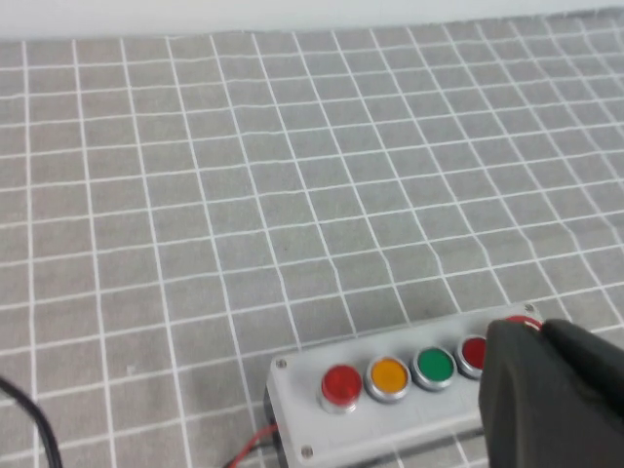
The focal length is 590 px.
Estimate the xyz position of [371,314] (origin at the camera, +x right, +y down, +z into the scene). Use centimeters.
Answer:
(5.5, 6.0, 48.9)

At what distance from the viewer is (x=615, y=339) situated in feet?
1.64

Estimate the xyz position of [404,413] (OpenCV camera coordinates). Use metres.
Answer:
(0.062, 0.108, 0.372)

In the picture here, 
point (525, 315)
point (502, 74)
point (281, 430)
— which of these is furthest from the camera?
point (502, 74)

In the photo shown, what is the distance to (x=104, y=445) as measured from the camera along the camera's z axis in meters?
0.40

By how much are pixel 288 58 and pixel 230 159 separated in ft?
0.57

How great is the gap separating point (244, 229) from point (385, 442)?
0.23 meters

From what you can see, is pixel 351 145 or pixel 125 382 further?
pixel 351 145

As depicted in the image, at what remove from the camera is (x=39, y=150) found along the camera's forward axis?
55.0 cm

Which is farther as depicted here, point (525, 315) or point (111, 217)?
point (111, 217)

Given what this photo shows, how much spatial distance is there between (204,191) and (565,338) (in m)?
0.47

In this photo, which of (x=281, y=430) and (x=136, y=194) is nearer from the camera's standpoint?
(x=281, y=430)

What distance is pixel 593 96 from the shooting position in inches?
27.65

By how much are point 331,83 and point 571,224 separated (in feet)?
0.96

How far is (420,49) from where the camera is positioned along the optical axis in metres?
0.72

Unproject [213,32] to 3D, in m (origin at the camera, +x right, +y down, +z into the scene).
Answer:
(-0.108, -0.244, 0.692)

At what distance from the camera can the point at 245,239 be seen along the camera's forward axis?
51.9cm

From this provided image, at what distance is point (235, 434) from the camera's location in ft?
1.37

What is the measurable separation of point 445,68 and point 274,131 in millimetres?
238

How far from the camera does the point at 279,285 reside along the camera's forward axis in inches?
19.50

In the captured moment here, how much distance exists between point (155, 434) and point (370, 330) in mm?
182

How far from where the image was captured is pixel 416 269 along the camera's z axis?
522 mm

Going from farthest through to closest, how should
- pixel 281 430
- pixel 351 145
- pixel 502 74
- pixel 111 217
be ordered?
pixel 502 74, pixel 351 145, pixel 111 217, pixel 281 430
